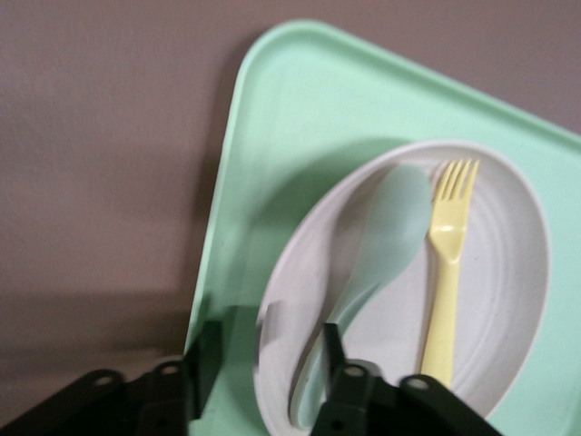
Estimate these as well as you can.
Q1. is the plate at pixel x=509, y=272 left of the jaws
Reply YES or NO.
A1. NO

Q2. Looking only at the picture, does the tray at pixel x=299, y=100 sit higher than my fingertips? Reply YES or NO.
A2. YES

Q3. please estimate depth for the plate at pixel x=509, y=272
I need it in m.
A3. 0.229

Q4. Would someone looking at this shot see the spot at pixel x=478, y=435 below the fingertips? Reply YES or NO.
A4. YES

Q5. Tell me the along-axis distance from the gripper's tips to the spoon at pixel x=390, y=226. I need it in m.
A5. 0.007

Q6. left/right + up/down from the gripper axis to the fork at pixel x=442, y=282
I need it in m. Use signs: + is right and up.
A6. (0.100, 0.022)

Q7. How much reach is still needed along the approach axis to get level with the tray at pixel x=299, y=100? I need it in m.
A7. 0.007

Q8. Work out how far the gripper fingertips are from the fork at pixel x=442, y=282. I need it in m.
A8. 0.114

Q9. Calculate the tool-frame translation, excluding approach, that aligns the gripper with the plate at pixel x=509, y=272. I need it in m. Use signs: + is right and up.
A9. (0.152, 0.023)

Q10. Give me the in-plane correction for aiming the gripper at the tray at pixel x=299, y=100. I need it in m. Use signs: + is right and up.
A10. (0.013, 0.118)

